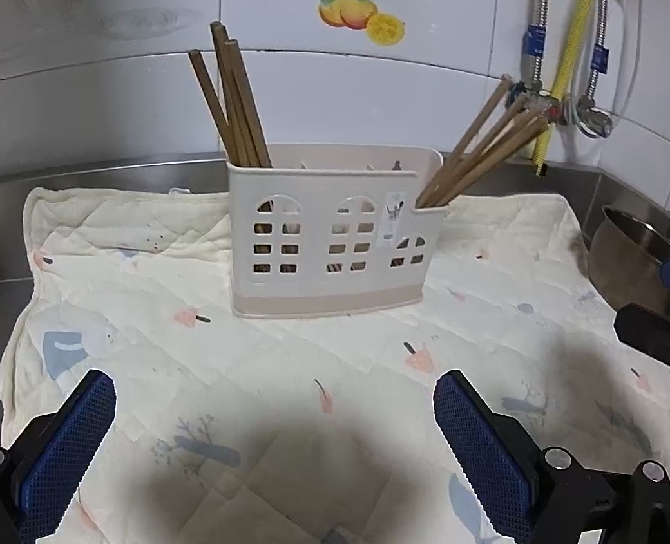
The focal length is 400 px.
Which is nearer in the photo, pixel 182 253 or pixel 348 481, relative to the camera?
pixel 348 481

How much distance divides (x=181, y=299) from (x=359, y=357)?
0.567 ft

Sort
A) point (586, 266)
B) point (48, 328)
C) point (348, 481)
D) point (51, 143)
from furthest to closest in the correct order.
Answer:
point (586, 266)
point (51, 143)
point (48, 328)
point (348, 481)

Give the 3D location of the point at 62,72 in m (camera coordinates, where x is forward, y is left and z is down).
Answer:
(0.282, 0.258, -0.197)

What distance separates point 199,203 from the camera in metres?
0.363

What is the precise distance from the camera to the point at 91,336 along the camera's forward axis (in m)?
0.286

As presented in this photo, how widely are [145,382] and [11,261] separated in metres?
0.244

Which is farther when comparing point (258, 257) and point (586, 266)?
point (586, 266)

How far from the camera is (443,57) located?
41.0 centimetres

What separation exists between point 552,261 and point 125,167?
1.829 ft

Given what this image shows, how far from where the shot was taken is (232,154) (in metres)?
0.268

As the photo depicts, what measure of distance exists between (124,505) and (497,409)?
28.4cm

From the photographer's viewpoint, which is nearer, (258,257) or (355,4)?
(258,257)

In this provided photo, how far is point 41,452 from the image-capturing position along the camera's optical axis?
6.1 centimetres

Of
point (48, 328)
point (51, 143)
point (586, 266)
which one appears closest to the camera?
point (48, 328)

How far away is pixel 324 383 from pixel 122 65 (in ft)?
1.138

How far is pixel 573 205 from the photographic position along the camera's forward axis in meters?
0.596

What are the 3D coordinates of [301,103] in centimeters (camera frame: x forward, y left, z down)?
(39.2, 3.2, -17.8)

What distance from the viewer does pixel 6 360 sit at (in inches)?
8.94

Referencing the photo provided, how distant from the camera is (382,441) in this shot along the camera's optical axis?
264 mm

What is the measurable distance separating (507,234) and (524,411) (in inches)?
11.75

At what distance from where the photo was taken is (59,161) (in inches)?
13.00

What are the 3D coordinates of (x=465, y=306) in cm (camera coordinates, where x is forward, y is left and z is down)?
(40.7, -14.0, 3.6)
